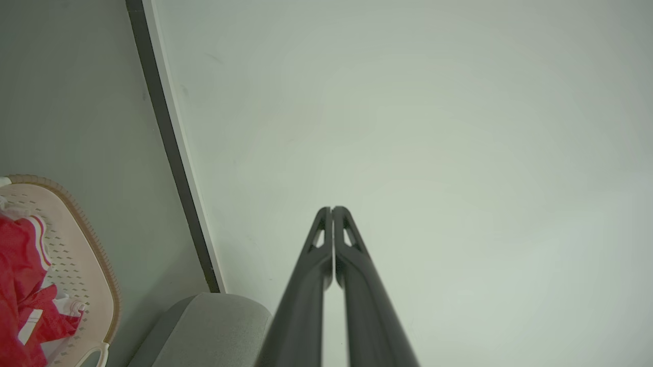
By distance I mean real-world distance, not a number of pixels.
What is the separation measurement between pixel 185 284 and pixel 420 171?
2.837 ft

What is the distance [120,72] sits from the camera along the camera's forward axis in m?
0.562

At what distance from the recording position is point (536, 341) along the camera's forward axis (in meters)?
1.098

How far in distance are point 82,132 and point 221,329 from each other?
1.773 feet

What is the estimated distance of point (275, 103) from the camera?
664 mm

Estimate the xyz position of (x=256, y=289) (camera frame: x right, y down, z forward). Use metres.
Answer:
(-0.286, 0.388, 1.002)

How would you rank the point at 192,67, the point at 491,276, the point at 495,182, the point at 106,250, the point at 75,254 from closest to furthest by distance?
the point at 75,254 < the point at 106,250 < the point at 192,67 < the point at 495,182 < the point at 491,276

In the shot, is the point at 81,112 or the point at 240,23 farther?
the point at 240,23

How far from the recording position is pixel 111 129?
54.6 centimetres

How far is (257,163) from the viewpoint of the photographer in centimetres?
74.5

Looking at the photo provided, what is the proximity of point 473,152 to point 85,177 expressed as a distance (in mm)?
944

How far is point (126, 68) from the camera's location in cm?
57.4

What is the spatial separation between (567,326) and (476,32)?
4.269 feet

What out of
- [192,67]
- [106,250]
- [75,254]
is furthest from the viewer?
[192,67]

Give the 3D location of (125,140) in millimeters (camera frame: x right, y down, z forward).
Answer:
(-491, -129, 586)

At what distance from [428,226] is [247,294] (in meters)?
0.763

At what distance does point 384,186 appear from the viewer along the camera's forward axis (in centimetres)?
76.7

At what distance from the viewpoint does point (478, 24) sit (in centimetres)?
56.0

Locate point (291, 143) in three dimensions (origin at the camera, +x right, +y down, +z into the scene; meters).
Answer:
(-0.103, -0.145, 0.714)

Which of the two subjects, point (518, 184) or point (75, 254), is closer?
point (75, 254)

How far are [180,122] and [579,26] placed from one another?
3.407 ft

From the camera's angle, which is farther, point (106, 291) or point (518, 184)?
point (518, 184)

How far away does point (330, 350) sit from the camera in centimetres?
114.1
